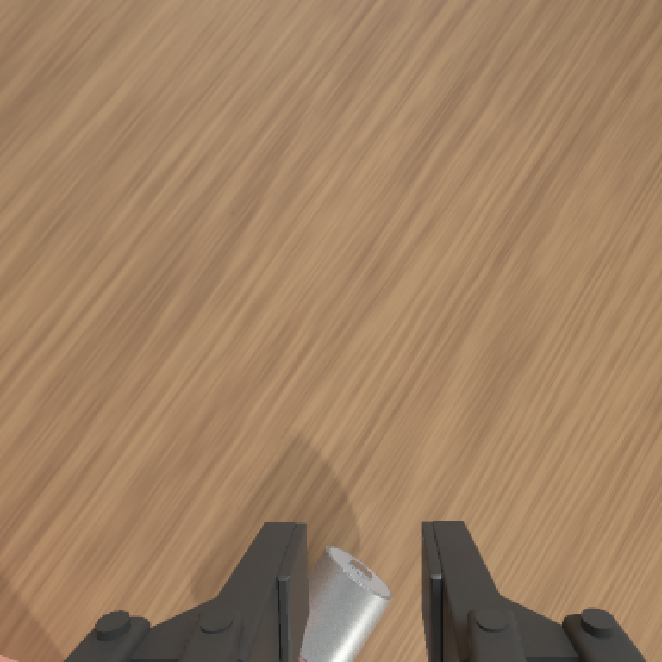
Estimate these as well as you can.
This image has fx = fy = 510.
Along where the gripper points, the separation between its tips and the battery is 0.073 meters.
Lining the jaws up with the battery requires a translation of 0.011 meters to the left and 0.059 meters down.
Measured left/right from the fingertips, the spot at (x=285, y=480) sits 0.036 meters to the left.
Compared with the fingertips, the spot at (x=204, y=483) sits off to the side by 0.065 meters to the left.
